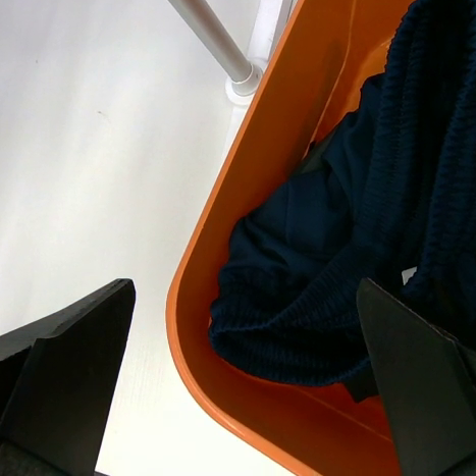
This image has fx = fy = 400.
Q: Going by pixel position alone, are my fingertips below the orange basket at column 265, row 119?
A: yes
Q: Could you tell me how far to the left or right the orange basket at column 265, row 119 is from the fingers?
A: right 0.6 inches
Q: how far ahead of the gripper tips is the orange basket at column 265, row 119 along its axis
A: roughly 6.2 inches
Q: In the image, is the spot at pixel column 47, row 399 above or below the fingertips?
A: below
